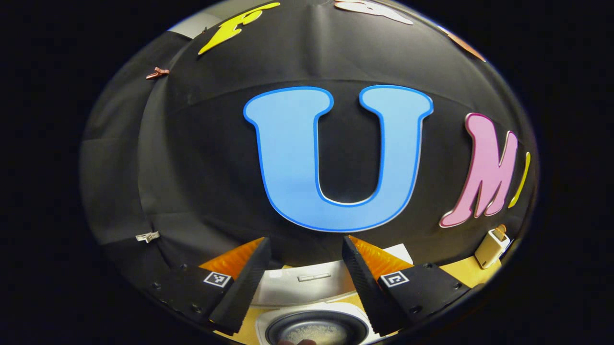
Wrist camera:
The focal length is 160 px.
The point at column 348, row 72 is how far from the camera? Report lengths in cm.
about 19.8cm

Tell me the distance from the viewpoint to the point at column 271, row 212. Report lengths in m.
about 0.324m

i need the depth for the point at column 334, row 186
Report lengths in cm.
about 27.0cm

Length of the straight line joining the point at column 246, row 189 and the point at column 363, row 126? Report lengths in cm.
about 27.3cm

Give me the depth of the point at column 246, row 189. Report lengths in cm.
about 31.8cm

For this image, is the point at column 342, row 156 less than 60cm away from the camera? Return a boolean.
true

